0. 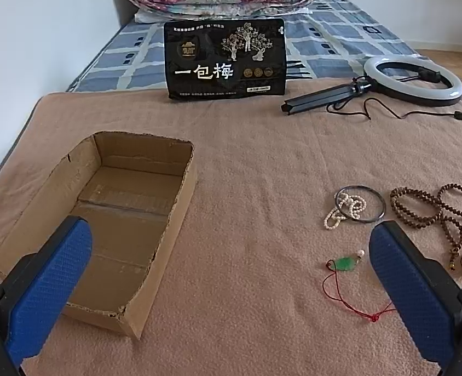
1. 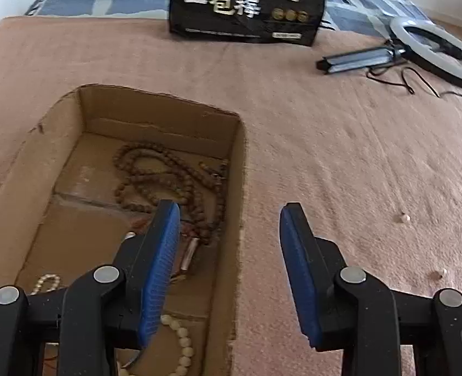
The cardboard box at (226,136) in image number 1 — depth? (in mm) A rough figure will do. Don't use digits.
Three hundred six millimetres.

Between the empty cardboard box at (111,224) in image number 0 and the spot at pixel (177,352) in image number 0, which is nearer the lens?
The spot at pixel (177,352) in image number 0.

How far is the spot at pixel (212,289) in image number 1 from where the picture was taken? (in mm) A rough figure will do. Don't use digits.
Two hundred fifty-six millimetres.

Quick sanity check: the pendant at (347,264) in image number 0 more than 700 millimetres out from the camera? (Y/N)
N.

